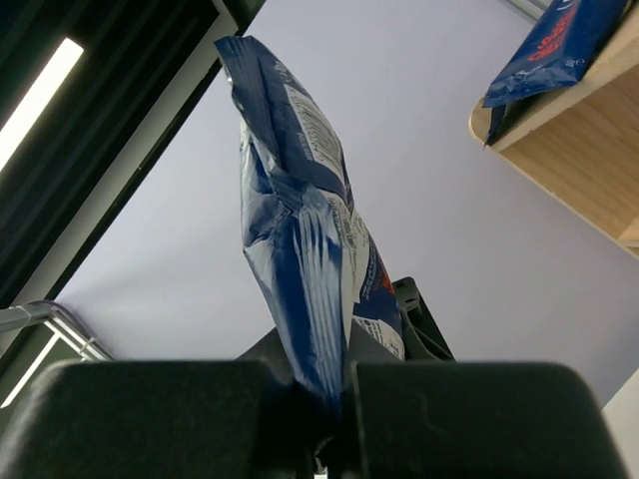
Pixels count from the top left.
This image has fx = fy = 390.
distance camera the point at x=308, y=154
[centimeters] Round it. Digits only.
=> 10
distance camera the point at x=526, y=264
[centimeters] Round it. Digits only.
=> 70
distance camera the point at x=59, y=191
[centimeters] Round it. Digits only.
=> 211
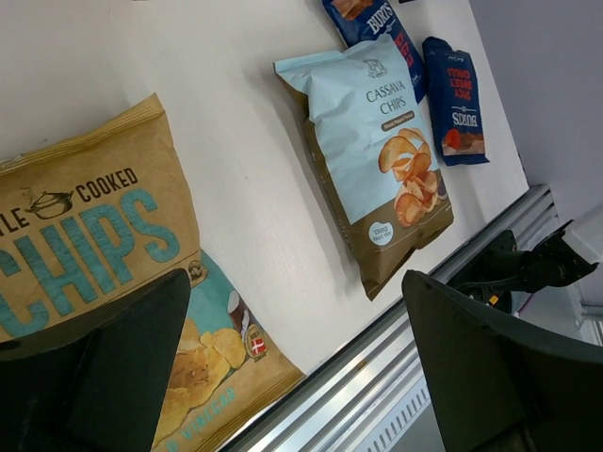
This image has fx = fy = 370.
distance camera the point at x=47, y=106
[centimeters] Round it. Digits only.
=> 28
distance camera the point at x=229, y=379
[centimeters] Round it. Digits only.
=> 28
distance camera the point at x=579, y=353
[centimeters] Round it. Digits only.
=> 6
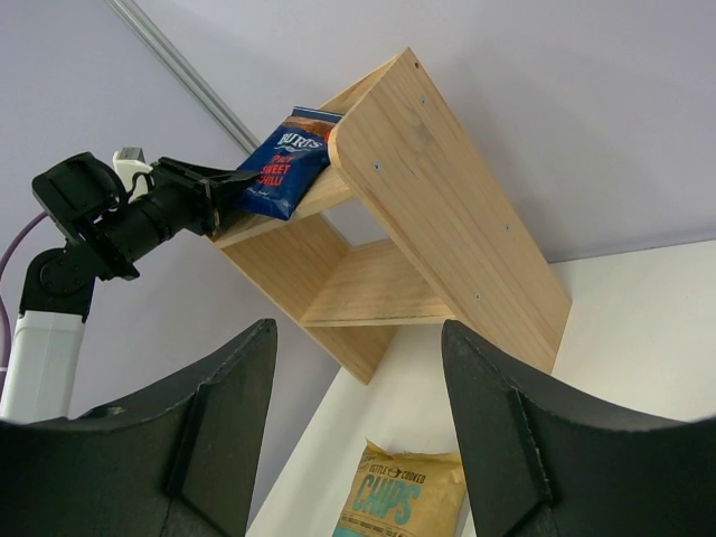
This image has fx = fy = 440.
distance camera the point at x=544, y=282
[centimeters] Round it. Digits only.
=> 67
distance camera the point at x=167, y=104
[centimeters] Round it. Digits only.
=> 87
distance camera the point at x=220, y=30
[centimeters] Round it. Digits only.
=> 78
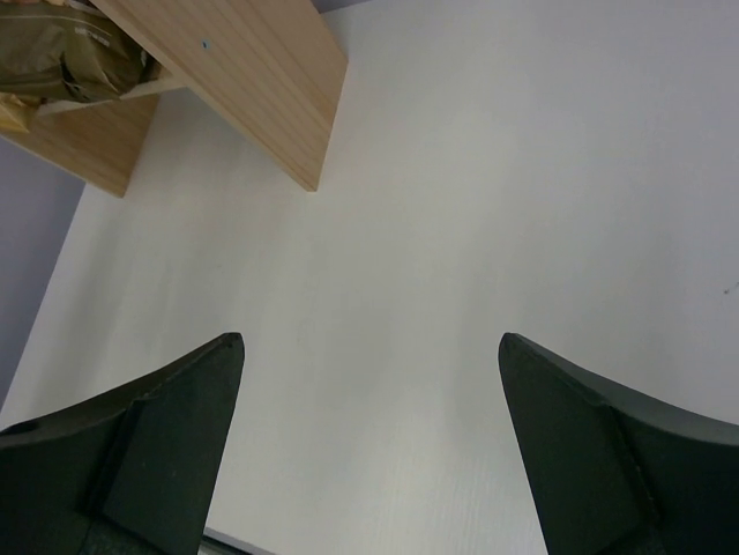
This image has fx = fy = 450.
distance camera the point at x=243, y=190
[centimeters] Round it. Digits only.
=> 63
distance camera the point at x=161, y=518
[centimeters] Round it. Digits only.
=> 9
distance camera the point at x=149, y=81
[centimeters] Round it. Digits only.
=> 41
